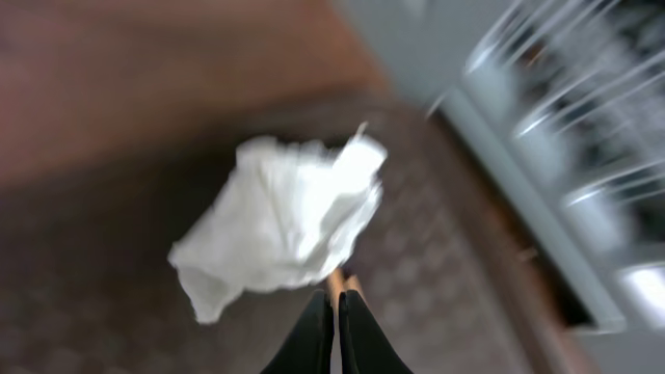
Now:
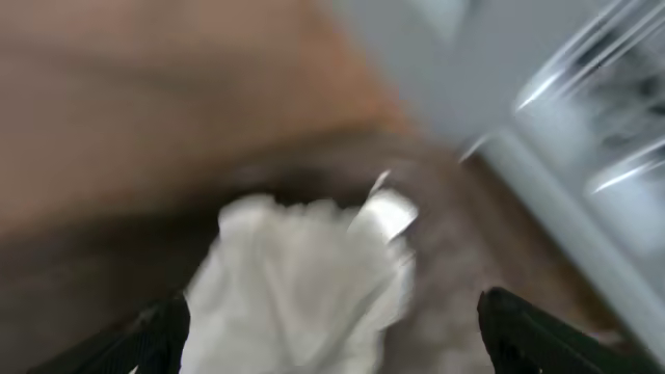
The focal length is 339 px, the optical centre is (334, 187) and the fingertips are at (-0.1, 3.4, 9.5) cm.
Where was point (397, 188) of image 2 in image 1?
[373, 135]
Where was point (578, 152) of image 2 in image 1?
[505, 106]
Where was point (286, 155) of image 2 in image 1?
[286, 107]
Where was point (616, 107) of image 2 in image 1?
[530, 70]
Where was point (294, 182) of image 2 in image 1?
[293, 128]
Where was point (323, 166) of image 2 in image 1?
[316, 116]
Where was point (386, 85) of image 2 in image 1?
[369, 54]
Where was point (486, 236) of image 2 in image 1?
[440, 176]
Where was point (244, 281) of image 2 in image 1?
[256, 200]
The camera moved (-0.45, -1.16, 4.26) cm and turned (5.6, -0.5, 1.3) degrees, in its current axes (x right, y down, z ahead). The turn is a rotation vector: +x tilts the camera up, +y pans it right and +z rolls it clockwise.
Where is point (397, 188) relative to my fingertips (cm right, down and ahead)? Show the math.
Same point in image 1: (373, 135)
Lens distortion: small
Without the rotation = (373, 135) rotated by (-5.6, 0.5, -1.3) degrees = (375, 168)
Shift in x = 375 − 397 = -22 px
Pixels from centre = 375 − 334 = 41 px
Depth = (focal length × move right − pixels from centre × move ahead) ÷ shift = (339 × (-0.45) − 41 × 4.26) ÷ (-22) = (-152.55 − 174.66) ÷ (-22) = -327.21 ÷ (-22) = 14.9 cm
Right of the camera = (x − centre x) × depth ÷ focal length = (397 − 334) × 14.9 ÷ 339 = 2.8 cm
Down from the camera = (y − centre y) × depth ÷ focal length = (188 − 187) × 14.9 ÷ 339 = 0.0 cm
From the fingertips = (right, down, depth) − fingertips = (2.8, 0.0, 14.9) − (-0.1, 3.4, 9.5) = (2.9, -3.4, 5.4) cm
Between the fingers? no
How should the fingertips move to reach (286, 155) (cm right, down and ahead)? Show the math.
Same point in image 1: (286, 107)
Lens distortion: small
Without the rotation = (286, 107) rotated by (-5.6, 0.5, -1.3) degrees = (288, 142)
Shift in y = 142 − 155 = -13 px
Pixels from centre = 142 − 187 = -45 px
Depth = (focal length × move down − pixels from centre × move ahead) ÷ shift = (339 × (-1.16) − (-45) × 4.26) ÷ (-13) = (-393.24 − (-191.7)) ÷ (-13) = -201.54 ÷ (-13) = 15.5 cm
Right of the camera = (x − centre x) × depth ÷ focal length = (286 − 334) × 15.5 ÷ 339 = -2.2 cm
Down from the camera = (y − centre y) × depth ÷ focal length = (155 − 187) × 15.5 ÷ 339 = -1.5 cm
From the fingertips = (right, down, depth) − fingertips = (-2.2, -1.5, 15.5) − (-0.1, 3.4, 9.5) = (-2.1, -4.9, 6.0) cm
Between the fingers? no
